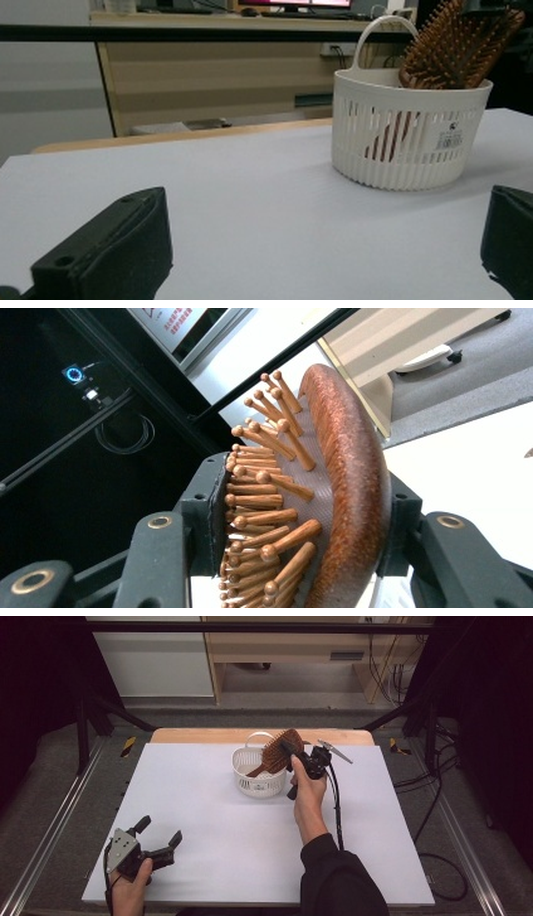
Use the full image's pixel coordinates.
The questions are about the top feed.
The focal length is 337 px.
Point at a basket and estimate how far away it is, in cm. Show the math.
Pixel: (410, 133)
Edge pixels: (334, 85), (476, 131)
Span in pixels = √((476 - 334)² + (131 - 85)²) = 149 px
True span ≈ 14.5 cm
Depth = focal length · true span / span in pixels = 337 · 14.5 / 149 = 32.8 cm
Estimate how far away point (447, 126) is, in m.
0.30
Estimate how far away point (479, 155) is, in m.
0.43
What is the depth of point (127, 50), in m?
1.25
